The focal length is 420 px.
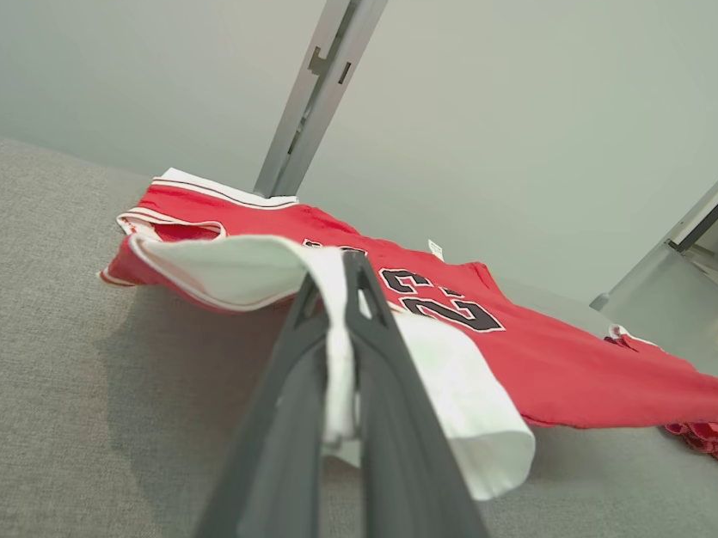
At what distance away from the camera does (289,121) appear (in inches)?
26.07

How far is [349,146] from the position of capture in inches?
28.28

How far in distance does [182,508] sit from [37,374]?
3.93 inches

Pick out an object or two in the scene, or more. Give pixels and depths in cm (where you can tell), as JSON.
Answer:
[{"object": "garment", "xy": [551, 359], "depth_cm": 32.8}, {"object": "white sleeve", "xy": [242, 268]}]

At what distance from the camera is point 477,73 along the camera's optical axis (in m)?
0.70

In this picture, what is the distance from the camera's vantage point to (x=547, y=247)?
102.2 centimetres

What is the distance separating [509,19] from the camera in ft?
2.13

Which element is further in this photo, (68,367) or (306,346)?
(68,367)

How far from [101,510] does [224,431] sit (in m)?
0.07

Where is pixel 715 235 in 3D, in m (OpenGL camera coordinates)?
(3.347, 0.314, -4.044)

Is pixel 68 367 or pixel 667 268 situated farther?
pixel 667 268

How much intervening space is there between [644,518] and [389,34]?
64.0 centimetres

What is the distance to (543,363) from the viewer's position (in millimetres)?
317

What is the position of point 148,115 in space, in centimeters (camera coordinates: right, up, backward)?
(-31.7, 23.2, -59.4)

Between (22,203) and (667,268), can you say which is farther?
(667,268)

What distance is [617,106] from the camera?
815mm

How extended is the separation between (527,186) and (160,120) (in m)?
0.71

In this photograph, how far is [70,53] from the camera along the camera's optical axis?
0.51 m
